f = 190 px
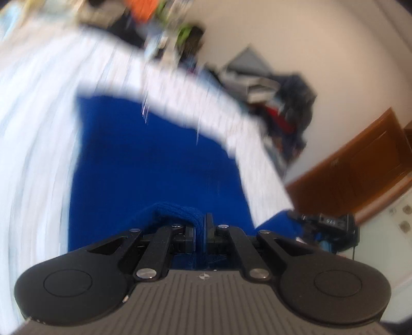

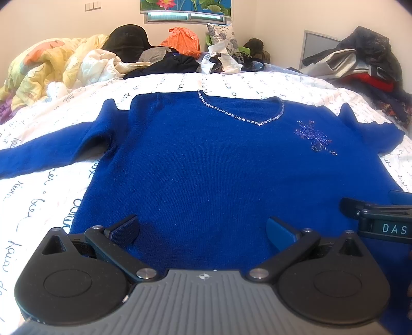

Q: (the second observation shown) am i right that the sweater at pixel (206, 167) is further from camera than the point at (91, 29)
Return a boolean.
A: False
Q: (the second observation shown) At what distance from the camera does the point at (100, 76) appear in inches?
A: 23.2
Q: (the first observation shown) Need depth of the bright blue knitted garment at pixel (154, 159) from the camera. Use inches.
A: 13.4
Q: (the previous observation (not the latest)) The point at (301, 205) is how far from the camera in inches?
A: 88.8
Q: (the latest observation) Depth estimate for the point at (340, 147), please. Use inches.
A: 9.7
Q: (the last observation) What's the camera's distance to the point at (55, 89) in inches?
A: 17.2
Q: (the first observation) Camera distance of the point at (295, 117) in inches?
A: 69.2
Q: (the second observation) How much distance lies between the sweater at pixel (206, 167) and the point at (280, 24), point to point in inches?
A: 112.9
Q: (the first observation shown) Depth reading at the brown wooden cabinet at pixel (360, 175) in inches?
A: 69.9
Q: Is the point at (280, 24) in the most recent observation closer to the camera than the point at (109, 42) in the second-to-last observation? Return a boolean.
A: False
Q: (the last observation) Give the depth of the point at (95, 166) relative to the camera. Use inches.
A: 7.9
